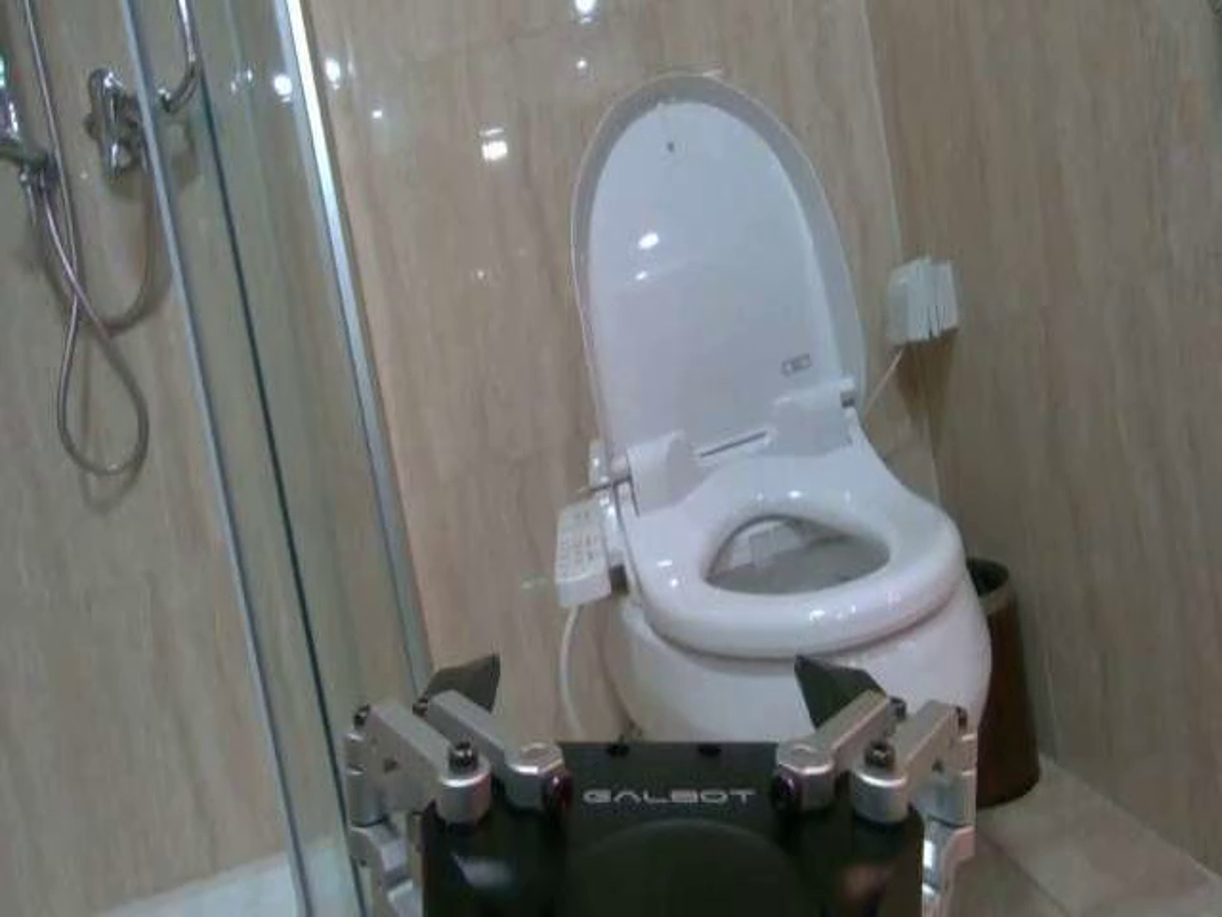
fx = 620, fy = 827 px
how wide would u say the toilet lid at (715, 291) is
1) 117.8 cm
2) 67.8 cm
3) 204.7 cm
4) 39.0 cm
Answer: 4
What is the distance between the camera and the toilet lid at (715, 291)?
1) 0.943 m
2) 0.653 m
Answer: 1
